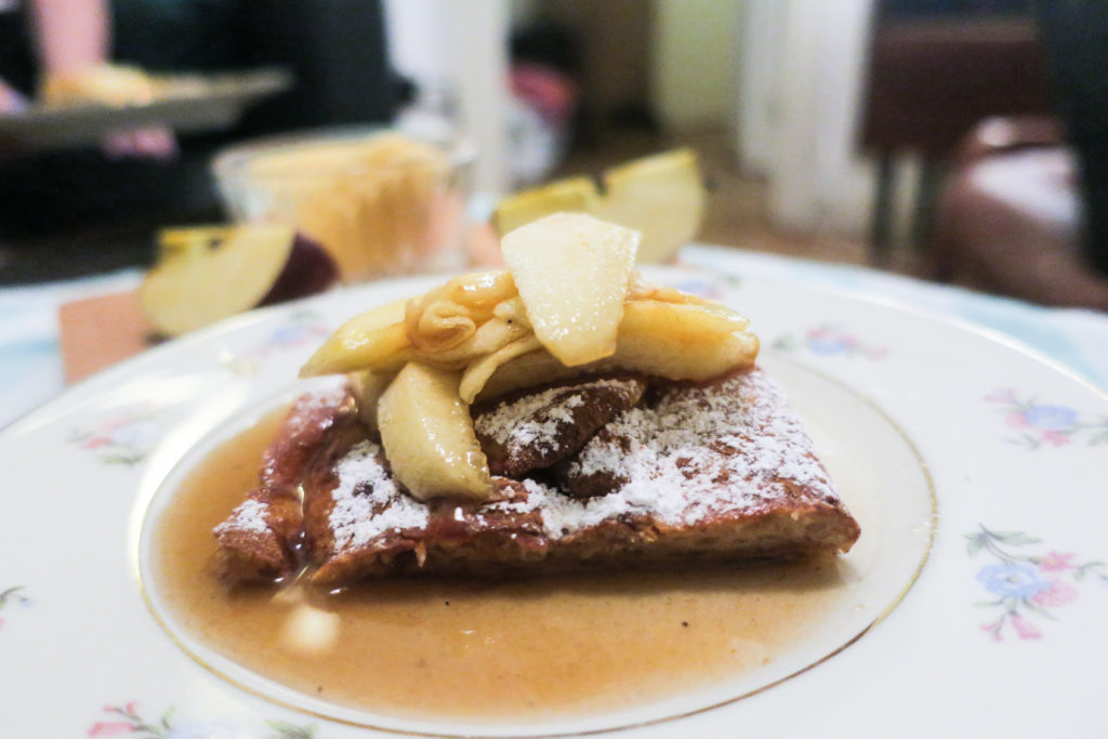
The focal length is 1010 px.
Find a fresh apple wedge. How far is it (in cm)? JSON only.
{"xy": [624, 201], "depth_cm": 34.0}
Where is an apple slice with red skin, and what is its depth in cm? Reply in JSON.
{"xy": [229, 273], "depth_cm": 30.9}
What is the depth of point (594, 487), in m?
0.193
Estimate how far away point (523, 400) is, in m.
0.201
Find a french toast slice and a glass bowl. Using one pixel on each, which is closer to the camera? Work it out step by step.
French toast slice: at (583, 487), depth ≈ 19.3 cm
Glass bowl: at (358, 195), depth ≈ 34.6 cm
Compare the depths: 19.3 < 34.6
Closer to the camera: french toast slice
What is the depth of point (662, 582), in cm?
19.0
